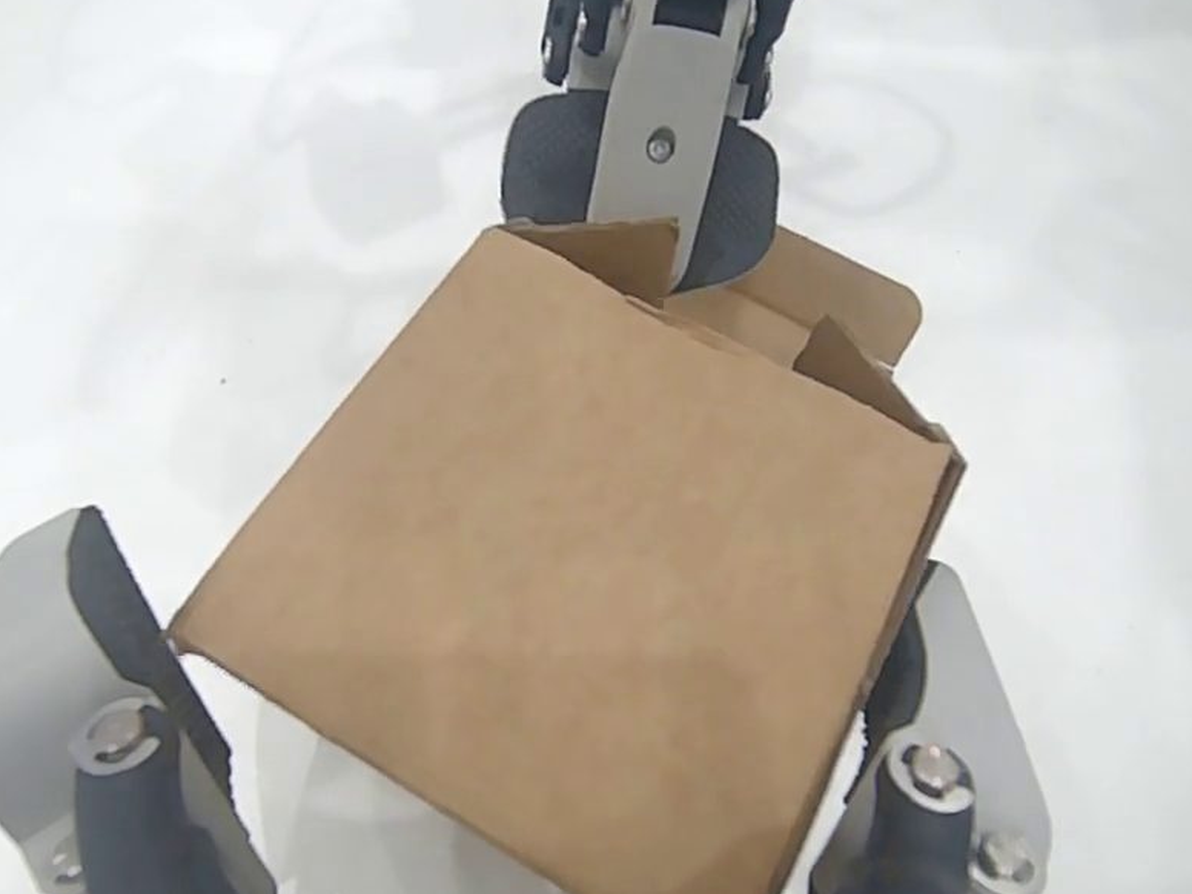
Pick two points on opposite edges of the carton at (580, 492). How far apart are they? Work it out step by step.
Actual span: about 8.4 cm
Edge pixels: (376, 363), (872, 676)
Span in pixels = sqrt((872 - 376)^2 + (676 - 363)^2) = 587 px
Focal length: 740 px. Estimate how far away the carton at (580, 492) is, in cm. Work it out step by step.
Distance = focal length * actual span / span in pixels = 740 * 8.4 / 587 = 10.6 cm
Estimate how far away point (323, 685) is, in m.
0.092
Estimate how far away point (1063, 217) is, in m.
0.236
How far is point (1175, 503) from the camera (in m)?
0.195
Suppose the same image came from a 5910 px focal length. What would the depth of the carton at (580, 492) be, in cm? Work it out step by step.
Distance = focal length * actual span / span in pixels = 5910 * 8.4 / 587 = 84.6 cm
